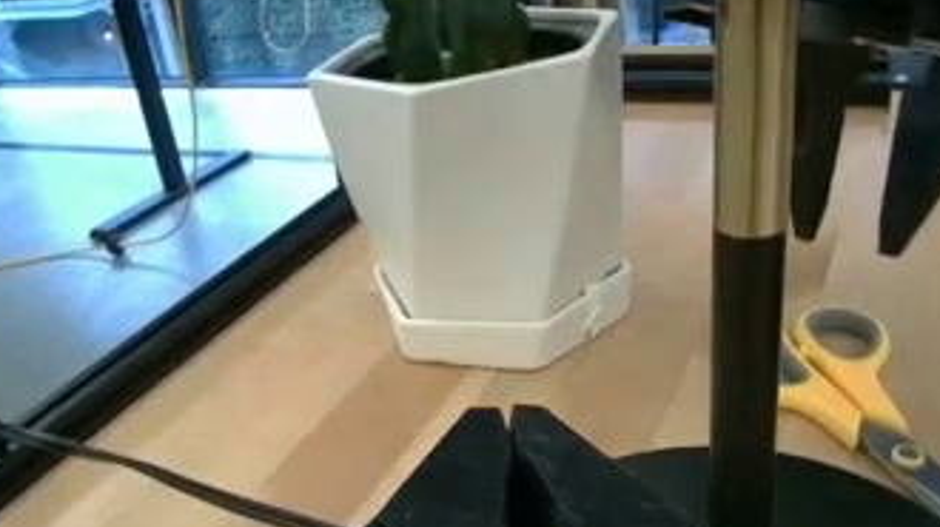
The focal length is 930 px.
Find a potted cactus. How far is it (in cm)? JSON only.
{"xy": [465, 101], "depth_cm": 36.8}
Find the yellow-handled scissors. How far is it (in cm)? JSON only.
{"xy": [833, 357], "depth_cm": 39.5}
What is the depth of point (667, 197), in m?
0.588
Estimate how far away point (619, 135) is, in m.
0.417
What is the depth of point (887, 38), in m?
0.346
